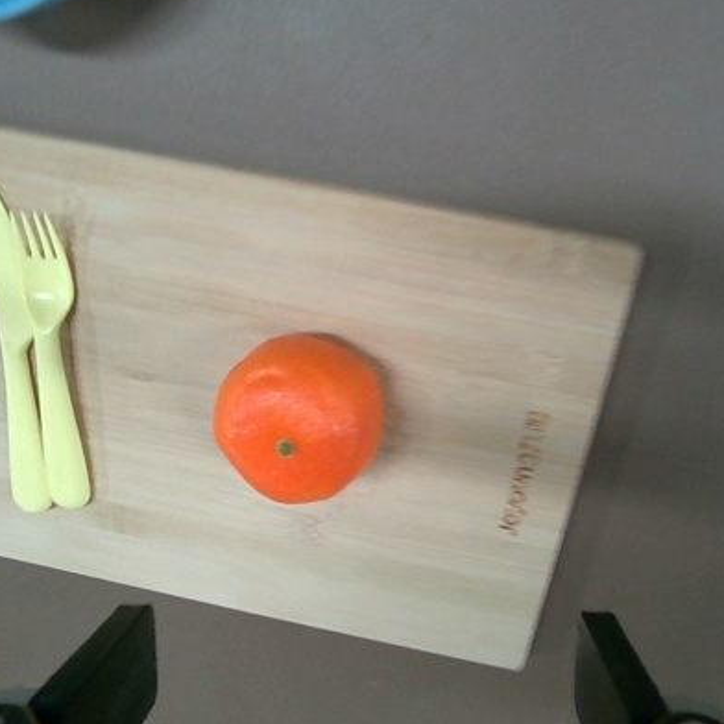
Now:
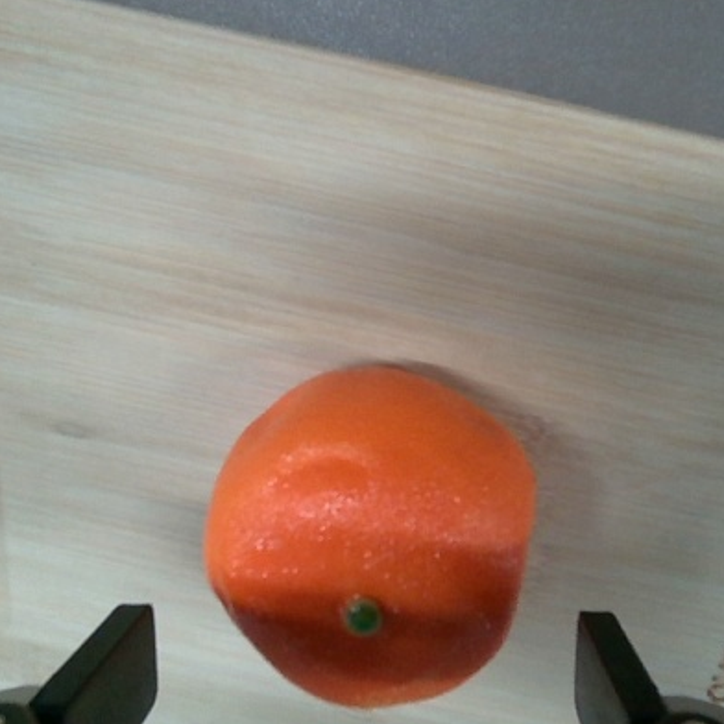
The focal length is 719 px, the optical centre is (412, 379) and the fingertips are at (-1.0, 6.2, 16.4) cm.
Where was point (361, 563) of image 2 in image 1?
[283, 423]
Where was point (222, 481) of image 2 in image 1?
[220, 391]
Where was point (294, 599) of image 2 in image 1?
[253, 442]
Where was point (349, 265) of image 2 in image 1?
[285, 282]
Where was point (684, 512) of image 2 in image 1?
[474, 411]
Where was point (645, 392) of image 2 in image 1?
[444, 345]
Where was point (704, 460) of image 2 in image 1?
[480, 381]
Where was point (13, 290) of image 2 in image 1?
[111, 301]
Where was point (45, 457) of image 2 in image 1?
[127, 392]
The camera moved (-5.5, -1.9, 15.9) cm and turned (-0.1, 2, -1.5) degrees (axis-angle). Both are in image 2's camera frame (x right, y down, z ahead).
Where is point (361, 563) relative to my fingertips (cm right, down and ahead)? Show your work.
Match in image 1: (283, 423)
Lens distortion: small
Corrected for the turn = (283, 423) rotated by (0.1, -2, 1.5) degrees = (256, 418)
Disparity in y = 418 − 563 = -145 px
Pixels from centre = 418 − 379 = 39 px
Depth = (focal length × move down − pixels from centre × move ahead) ÷ disparity = (719 × (-1.9) − 39 × 15.9) ÷ (-145) = (-1366.1 − 620.1) ÷ (-145) = -1986.2 ÷ (-145) = 13.7 cm
Right of the camera = (x − centre x) × depth ÷ focal length = (361 − 412) × 13.7 ÷ 719 = -1.0 cm
Down from the camera = (y − centre y) × depth ÷ focal length = (563 − 379) × 13.7 ÷ 719 = 3.5 cm
Offset = (right, down, depth) − fingertips = (-1.0, 3.5, 13.7) − (-1.0, 6.2, 16.4) = (0.0, -2.7, -2.7) cm
If I closed now, would that point be between the fingertips? no
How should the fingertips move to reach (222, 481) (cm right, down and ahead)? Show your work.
Match in image 1: (220, 391)
Lens distortion: small
Corrected for the turn = (220, 391) rotated by (0.1, -2, 1.5) degrees = (193, 384)
Disparity in y = 384 − 481 = -97 px
Pixels from centre = 384 − 379 = 5 px
Depth = (focal length × move down − pixels from centre × move ahead) ÷ disparity = (719 × (-1.9) − 5 × 15.9) ÷ (-97) = (-1366.1 − 79.5) ÷ (-97) = -1445.6 ÷ (-97) = 14.9 cm
Right of the camera = (x − centre x) × depth ÷ focal length = (222 − 412) × 14.9 ÷ 719 = -3.9 cm
Down from the camera = (y − centre y) × depth ÷ focal length = (481 − 379) × 14.9 ÷ 719 = 2.1 cm
Offset = (right, down, depth) − fingertips = (-3.9, 2.1, 14.9) − (-1.0, 6.2, 16.4) = (-2.9, -4.1, -1.5) cm
If I closed now, would that point be between the fingertips? no
